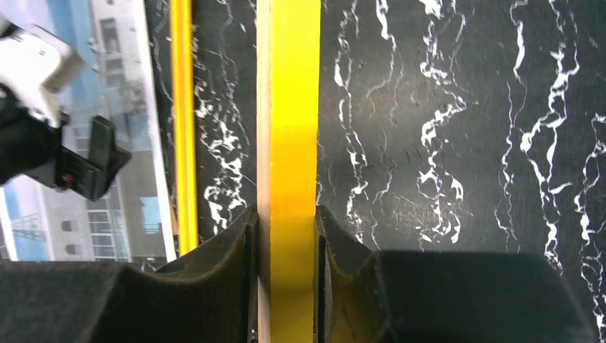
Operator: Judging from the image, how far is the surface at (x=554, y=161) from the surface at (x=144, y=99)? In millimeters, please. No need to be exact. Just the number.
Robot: 508
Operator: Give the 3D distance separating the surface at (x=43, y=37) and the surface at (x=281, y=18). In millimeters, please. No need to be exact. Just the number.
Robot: 261
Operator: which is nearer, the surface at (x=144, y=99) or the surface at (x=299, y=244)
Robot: surface at (x=299, y=244)
